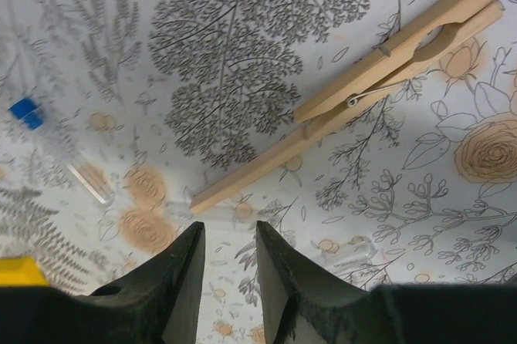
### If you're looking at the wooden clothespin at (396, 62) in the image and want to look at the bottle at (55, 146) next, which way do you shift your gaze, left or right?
Left.

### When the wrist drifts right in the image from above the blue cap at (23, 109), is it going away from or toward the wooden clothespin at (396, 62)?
Toward.

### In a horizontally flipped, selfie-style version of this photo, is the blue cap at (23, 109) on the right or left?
Right.

